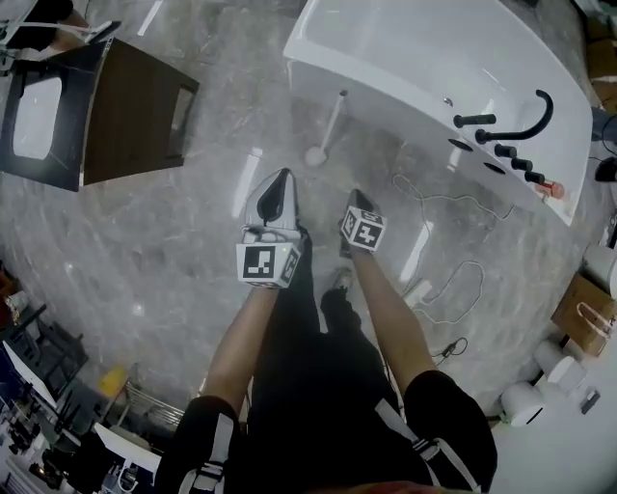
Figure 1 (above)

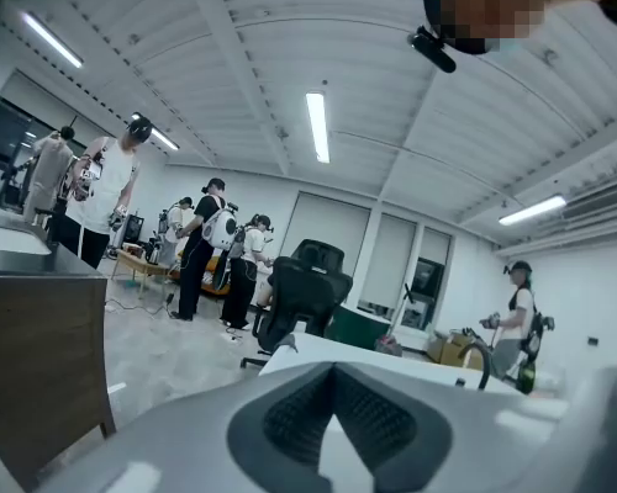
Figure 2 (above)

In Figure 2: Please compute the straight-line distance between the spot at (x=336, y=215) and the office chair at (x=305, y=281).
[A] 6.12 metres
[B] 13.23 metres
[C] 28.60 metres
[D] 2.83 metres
D

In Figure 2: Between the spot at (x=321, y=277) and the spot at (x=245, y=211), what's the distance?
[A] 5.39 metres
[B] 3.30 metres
B

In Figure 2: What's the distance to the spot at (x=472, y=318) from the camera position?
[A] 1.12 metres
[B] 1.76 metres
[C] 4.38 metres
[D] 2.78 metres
D

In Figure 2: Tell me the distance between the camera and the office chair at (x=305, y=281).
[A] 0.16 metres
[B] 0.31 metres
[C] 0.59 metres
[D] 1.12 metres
D

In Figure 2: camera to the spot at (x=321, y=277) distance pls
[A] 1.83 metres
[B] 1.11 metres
B

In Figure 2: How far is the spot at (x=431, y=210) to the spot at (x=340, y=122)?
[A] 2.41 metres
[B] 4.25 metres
A

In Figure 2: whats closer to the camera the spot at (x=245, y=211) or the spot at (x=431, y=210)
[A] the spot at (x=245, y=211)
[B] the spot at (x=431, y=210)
B

